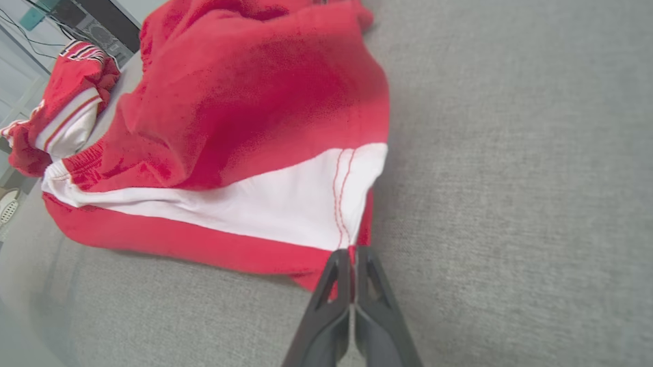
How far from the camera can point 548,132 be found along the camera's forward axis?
0.405 ft

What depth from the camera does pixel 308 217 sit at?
147 mm

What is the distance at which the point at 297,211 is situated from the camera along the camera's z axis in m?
0.152

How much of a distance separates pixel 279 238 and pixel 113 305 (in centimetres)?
14.3

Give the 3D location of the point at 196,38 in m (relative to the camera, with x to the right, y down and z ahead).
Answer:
(-0.050, -0.056, 0.136)

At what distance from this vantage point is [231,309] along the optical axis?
161 mm

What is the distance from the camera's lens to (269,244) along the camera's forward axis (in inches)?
6.16

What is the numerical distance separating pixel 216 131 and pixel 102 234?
0.431 ft

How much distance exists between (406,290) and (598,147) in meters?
0.084

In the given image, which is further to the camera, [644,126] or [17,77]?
[17,77]

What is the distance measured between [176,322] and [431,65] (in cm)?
18.9

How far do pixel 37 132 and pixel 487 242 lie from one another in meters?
0.490

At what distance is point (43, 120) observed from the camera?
40.6 centimetres

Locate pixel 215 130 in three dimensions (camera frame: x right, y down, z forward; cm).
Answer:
(-4.9, -2.3, 15.6)

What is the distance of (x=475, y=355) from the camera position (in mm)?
98

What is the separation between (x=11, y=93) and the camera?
6.296ft

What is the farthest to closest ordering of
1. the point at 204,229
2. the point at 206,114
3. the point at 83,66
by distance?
the point at 83,66 → the point at 204,229 → the point at 206,114

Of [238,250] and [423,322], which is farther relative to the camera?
[238,250]

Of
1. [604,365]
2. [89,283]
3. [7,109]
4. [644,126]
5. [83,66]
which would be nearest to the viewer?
[604,365]

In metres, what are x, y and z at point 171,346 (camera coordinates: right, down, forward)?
(-0.079, 0.084, 0.173)

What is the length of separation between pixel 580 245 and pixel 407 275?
5.6cm

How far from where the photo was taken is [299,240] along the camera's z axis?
148 millimetres

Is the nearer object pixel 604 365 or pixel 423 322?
pixel 604 365
